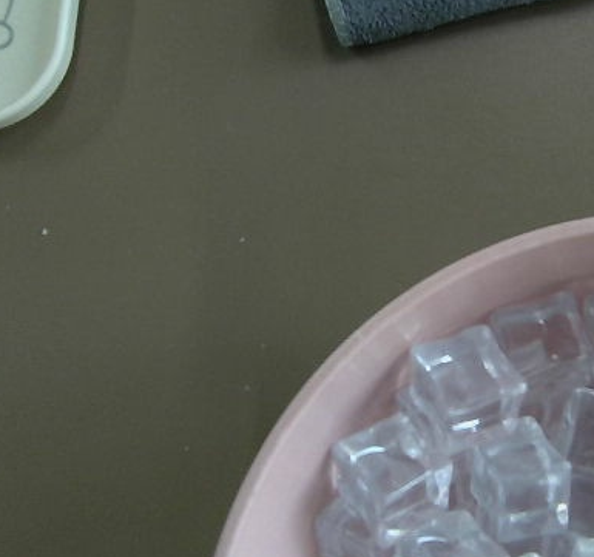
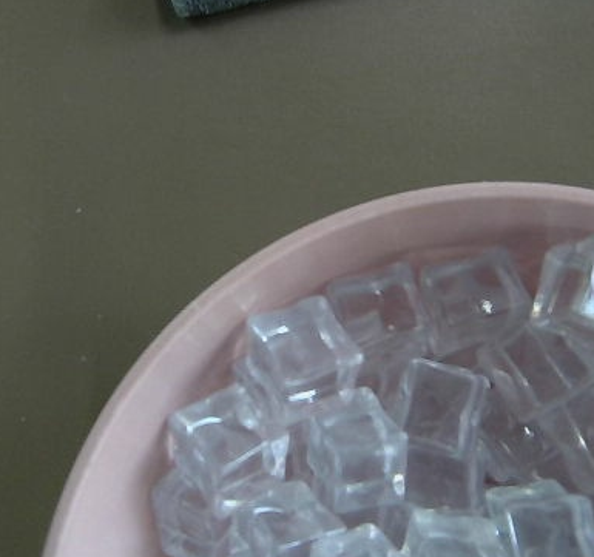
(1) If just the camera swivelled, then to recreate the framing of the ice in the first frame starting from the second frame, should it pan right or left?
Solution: left
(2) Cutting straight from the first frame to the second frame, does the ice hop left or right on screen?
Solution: left
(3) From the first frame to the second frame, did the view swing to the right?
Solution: yes
